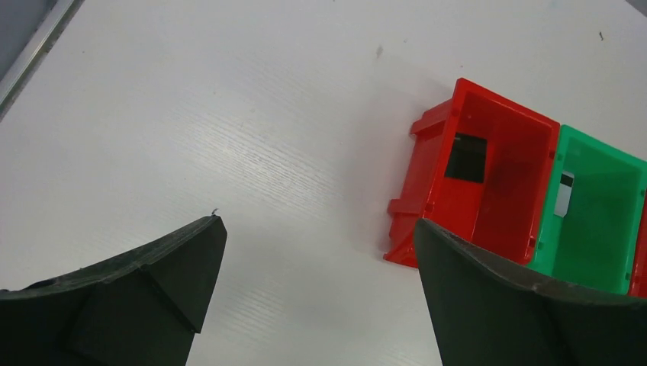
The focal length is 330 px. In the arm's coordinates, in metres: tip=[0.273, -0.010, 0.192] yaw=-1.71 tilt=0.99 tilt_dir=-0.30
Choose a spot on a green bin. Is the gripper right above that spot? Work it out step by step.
Green bin: pixel (585, 248)
Spot straight below the gripper: (281, 218)
Gap right in the image ≈ 0.340 m
Gap up in the image ≈ -0.033 m
Image right, in the arm's axes = (cos(yaw), sin(yaw)) = (cos(-1.71), sin(-1.71)) = (-0.139, -0.990)
Image up, in the arm's axes = (-sin(yaw), cos(yaw)) = (0.990, -0.139)
Move = gap right × image right + gap up × image up = 0.340 × (-0.139, -0.990) + (-0.033) × (0.990, -0.139) = (-0.080, -0.332) m
New position = tip + move = (0.273, -0.010) + (-0.080, -0.332) = (0.193, -0.342) m
Length of the move = √((-0.080)² + (-0.332)²) = 0.342 m
Lined up (within 0.02 m)? 0.342 ≥ 0.02, so no
